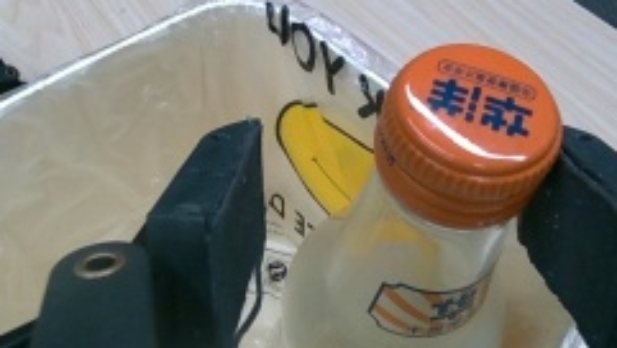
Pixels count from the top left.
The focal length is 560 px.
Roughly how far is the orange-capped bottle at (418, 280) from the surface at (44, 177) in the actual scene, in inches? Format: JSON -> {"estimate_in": 5.7}
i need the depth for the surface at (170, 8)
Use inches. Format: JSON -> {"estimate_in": 15.8}
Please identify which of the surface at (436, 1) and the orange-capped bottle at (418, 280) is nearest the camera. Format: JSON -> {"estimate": "orange-capped bottle at (418, 280)"}
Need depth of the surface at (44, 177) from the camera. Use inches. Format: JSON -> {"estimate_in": 7.5}
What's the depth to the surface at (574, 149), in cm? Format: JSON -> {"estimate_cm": 8.5}
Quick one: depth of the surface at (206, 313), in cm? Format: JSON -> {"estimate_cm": 7.4}
